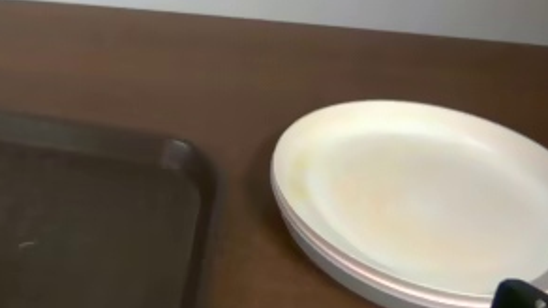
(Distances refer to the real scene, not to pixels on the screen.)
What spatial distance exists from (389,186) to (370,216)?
0.034m

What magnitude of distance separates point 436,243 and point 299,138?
0.335ft

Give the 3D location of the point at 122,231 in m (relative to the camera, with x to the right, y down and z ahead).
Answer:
(-0.087, 0.044, 0.345)

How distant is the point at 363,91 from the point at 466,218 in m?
0.169

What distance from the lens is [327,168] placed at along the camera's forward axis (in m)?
0.404

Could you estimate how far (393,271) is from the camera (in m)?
0.320

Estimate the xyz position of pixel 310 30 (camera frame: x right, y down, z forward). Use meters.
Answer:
(0.036, -0.125, 0.618)

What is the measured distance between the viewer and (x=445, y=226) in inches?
15.06

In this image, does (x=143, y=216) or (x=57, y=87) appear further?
(x=57, y=87)

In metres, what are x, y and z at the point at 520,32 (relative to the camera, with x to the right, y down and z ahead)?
(0.251, -0.126, 0.651)

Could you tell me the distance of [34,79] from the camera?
466mm

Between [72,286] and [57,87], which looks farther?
[57,87]

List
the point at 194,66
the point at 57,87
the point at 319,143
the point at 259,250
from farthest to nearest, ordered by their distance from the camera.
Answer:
the point at 194,66, the point at 57,87, the point at 319,143, the point at 259,250

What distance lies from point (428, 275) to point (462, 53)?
0.335m

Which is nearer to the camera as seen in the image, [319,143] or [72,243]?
[72,243]

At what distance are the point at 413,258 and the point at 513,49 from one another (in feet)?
1.204

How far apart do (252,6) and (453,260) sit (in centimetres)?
35.0

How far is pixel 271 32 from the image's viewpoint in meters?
0.602

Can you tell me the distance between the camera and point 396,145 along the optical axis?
43.6 centimetres

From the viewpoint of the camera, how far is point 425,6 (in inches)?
24.71

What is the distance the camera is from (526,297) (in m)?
0.093

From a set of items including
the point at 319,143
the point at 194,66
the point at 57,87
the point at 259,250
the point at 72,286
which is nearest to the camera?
the point at 72,286

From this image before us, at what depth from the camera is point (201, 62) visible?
0.529m
